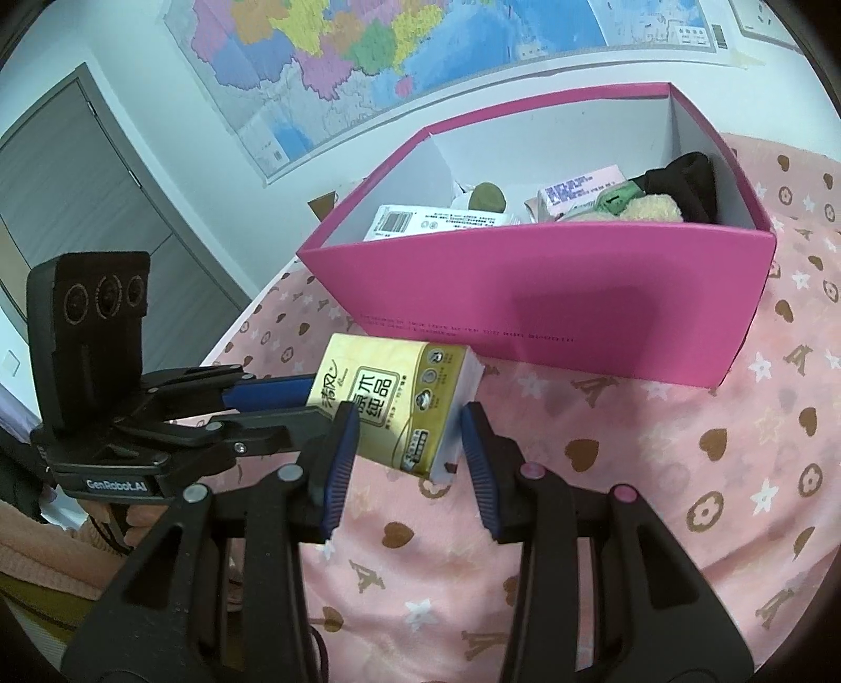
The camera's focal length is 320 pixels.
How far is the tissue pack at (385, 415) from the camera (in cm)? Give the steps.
Actual span ~ 5.1 cm
Edge pixels: (371, 461), (410, 341)
Apparent span = sqrt((410 - 371)**2 + (461 - 341)**2) = 126 px
Distance = focal length * actual span / apparent span = 320 * 5.1 / 126 = 13.0 cm
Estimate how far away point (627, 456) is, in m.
0.127
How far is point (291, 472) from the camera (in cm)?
7.6
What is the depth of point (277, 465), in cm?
23.8
